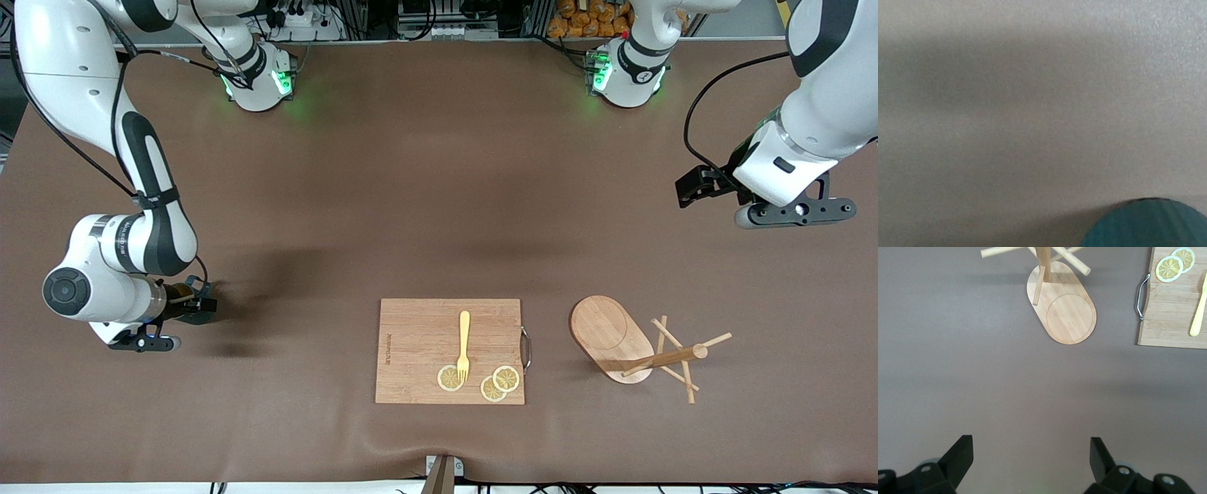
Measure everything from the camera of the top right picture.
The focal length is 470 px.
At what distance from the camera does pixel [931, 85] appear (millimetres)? About 208 millimetres from the camera.
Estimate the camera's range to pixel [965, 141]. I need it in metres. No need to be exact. Depth: 0.21 metres.
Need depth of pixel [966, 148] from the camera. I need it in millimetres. It's 211 millimetres away.
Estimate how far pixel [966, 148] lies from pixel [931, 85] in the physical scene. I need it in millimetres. Roughly 30 millimetres in a straight line.
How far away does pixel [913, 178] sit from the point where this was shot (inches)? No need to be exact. It's 8 inches away.
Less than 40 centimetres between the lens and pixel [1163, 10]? Yes
